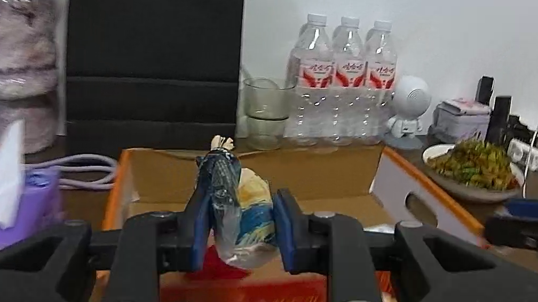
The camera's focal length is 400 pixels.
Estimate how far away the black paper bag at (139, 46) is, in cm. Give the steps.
Actual span ~ 24.7 cm
Edges: (67, 44), (240, 51)
Span in pixels = sqrt((240 - 67)**2 + (51 - 44)**2) = 173 px
Distance from the camera = focal length * actual span / span in pixels = 400 * 24.7 / 173 = 57.1 cm
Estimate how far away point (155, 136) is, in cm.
57.4
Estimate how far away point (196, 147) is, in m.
0.591
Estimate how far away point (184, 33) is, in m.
0.552
